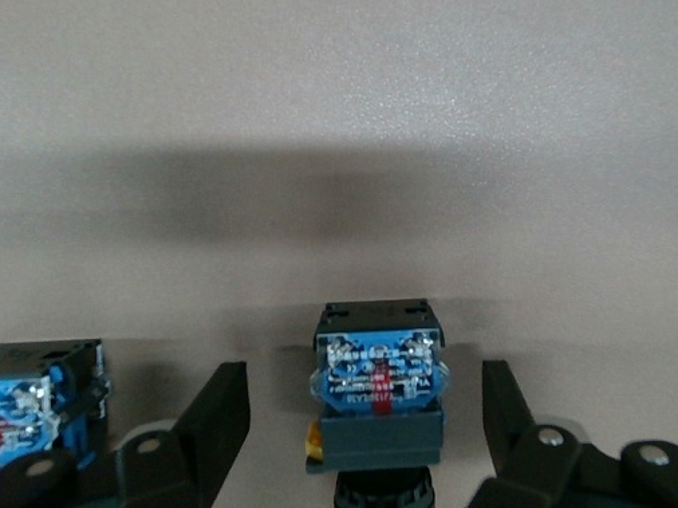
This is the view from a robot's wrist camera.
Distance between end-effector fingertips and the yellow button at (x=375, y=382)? ~3.0 cm
